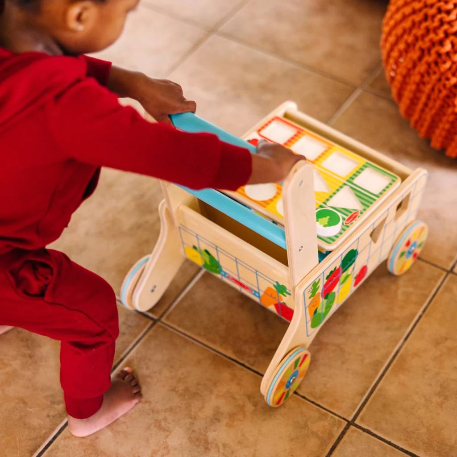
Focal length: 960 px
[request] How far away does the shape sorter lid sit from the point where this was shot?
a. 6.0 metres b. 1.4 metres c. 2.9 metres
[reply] b. 1.4 metres
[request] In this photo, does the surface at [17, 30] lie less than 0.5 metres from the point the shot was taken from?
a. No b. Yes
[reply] a. No
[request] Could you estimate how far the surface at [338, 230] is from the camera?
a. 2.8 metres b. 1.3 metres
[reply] b. 1.3 metres
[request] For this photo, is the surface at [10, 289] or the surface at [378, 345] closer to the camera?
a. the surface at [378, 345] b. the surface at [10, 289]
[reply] b. the surface at [10, 289]
